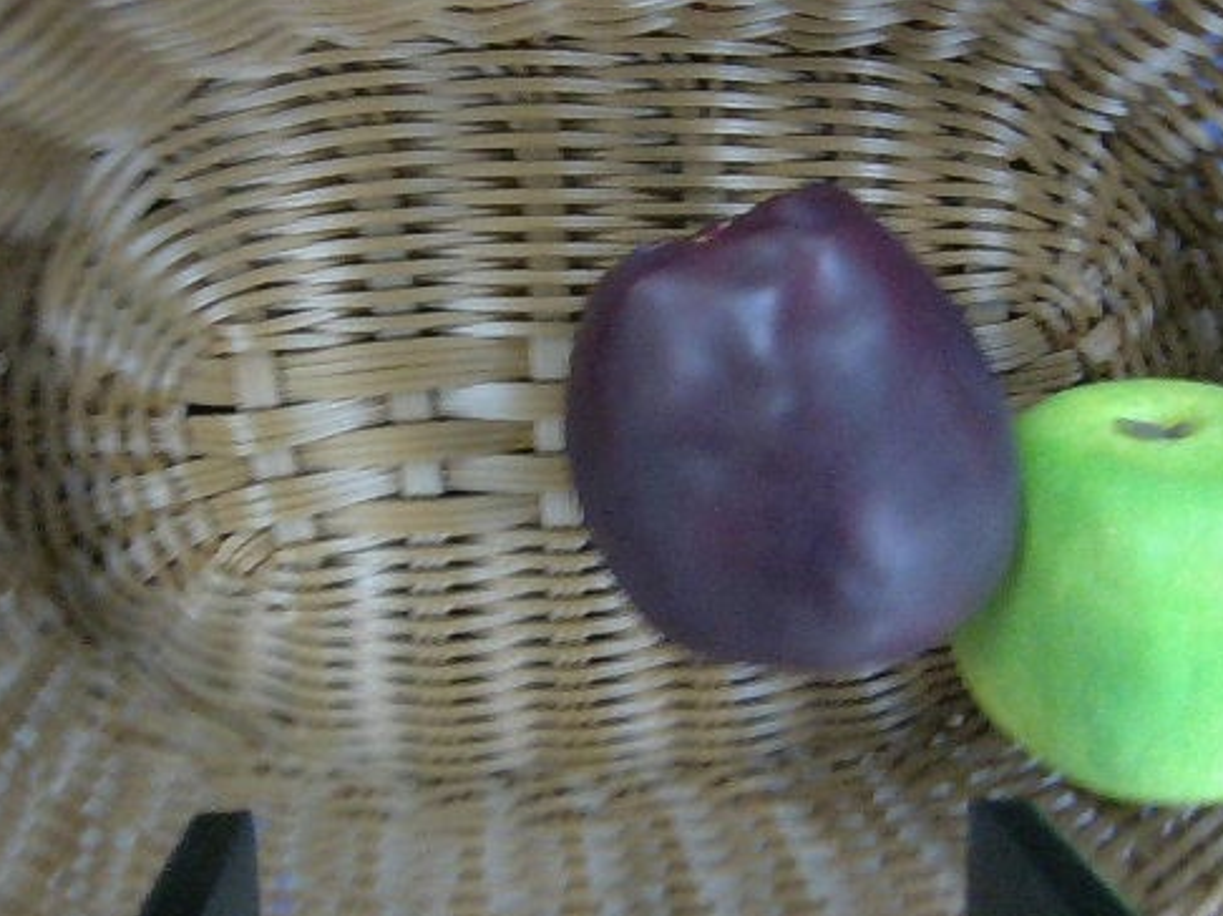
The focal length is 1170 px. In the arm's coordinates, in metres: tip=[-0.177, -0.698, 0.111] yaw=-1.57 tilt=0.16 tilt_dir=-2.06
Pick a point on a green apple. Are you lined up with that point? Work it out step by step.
Green apple: pixel (1143, 650)
Where the gripper would land: (504, 579)
Gap right in the image ≈ 0.110 m
Gap up in the image ≈ 0.001 m
Image right, in the arm's axes = (cos(yaw), sin(yaw)) = (cos(-1.57), sin(-1.57)) = (0.001, -1.000)
Image up, in the arm's axes = (-sin(yaw), cos(yaw)) = (1.000, 0.001)
Move = gap right × image right + gap up × image up = 0.110 × (0.001, -1.000) + 0.001 × (1.000, 0.001) = (0.001, -0.110) m
Target = tip + move = (-0.177, -0.698) + (0.001, -0.110) = (-0.176, -0.808) m
Length of the move = √(0.001² + (-0.110)²) = 0.110 m
Lined up (within 0.02 m)? 0.110 ≥ 0.02, so no
